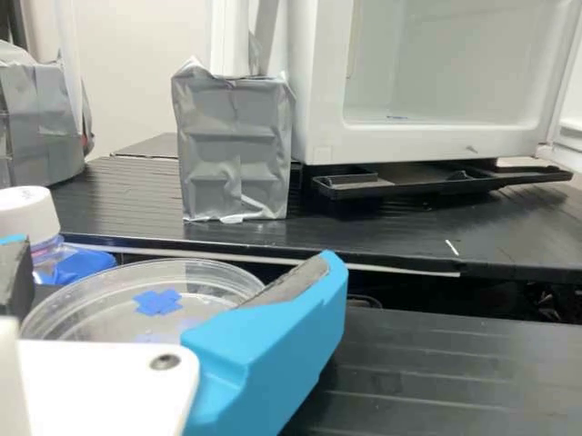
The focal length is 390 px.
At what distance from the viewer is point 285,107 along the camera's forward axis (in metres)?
0.319

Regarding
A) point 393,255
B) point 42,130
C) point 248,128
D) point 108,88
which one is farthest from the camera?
point 108,88

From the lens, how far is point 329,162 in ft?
1.209

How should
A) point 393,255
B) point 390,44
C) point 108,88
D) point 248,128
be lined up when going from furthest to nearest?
1. point 108,88
2. point 390,44
3. point 248,128
4. point 393,255

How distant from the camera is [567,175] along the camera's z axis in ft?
1.514

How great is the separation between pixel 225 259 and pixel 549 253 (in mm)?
241

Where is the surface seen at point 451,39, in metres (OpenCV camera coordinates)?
(0.228, -0.261, 0.584)

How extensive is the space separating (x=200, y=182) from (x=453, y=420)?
248 mm

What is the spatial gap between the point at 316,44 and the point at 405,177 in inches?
6.80

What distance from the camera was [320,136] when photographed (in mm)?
359

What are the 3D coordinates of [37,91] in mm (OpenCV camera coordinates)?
(-241, -119, 376)

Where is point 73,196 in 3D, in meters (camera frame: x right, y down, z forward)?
(-0.213, -0.020, 0.384)

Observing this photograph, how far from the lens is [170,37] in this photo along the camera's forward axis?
104.4 centimetres

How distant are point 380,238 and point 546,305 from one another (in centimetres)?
12.3

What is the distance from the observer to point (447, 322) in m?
0.197

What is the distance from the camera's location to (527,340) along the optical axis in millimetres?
188

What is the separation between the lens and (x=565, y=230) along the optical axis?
1.147 ft

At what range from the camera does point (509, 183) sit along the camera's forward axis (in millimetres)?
425

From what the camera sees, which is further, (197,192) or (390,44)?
(390,44)

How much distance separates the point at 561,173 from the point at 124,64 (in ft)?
3.421

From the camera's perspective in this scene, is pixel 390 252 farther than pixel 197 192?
No

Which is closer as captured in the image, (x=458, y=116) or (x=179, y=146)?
(x=179, y=146)

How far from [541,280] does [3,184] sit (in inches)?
17.31
